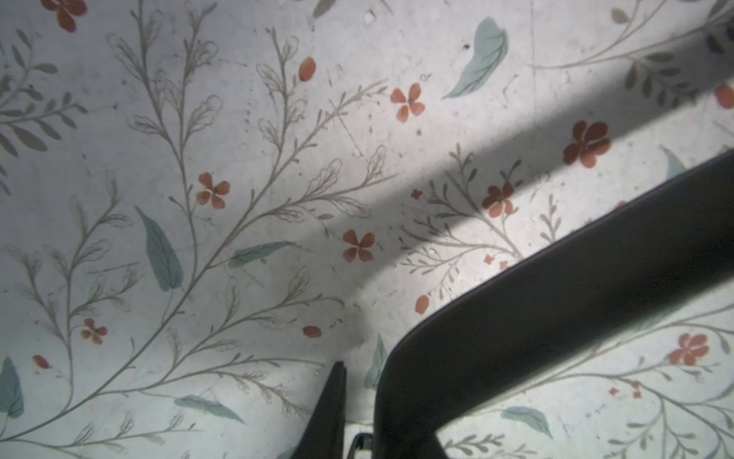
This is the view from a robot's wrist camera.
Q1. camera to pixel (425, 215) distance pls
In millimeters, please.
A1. 103 millimeters

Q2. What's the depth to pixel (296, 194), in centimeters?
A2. 10.3 centimeters

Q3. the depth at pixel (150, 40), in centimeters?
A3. 9.4 centimeters

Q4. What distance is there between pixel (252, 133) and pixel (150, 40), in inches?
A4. 1.8 inches

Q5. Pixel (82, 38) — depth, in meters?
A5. 0.095 meters

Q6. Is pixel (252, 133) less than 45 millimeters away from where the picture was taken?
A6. no

